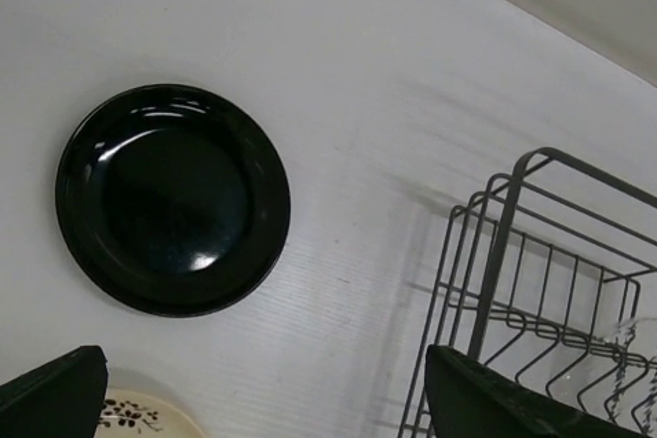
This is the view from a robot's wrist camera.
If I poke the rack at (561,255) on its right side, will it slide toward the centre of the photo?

Yes

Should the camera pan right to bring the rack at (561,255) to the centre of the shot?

Yes

